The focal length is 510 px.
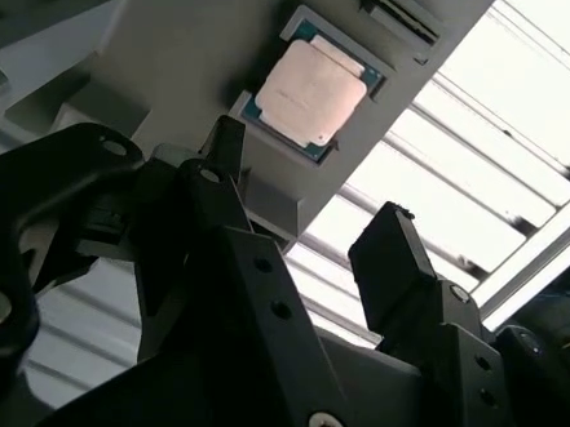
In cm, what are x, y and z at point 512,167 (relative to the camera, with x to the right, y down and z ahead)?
(12.6, -2.6, 28.6)

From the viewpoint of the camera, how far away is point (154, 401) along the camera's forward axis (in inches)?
2.61

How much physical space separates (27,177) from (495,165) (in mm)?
258

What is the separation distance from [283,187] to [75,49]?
0.127m

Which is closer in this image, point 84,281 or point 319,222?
point 319,222

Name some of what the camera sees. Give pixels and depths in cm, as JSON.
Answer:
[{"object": "cpu", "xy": [309, 96], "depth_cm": 24.3}]

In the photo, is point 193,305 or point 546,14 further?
point 546,14

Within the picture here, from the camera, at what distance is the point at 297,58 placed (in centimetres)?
23.5

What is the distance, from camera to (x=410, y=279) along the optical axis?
127mm

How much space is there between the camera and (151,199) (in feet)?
0.350

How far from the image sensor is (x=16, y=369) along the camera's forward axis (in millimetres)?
62

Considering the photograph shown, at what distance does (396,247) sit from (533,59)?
0.174 metres

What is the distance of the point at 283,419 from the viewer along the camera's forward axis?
0.060 metres

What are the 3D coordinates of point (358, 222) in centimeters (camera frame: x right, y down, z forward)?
(4.3, 0.5, 30.3)

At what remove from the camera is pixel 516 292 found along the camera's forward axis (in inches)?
12.89

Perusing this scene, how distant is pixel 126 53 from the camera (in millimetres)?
247

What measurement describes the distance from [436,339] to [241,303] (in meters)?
0.044

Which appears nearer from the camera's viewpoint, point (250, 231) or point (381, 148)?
point (250, 231)
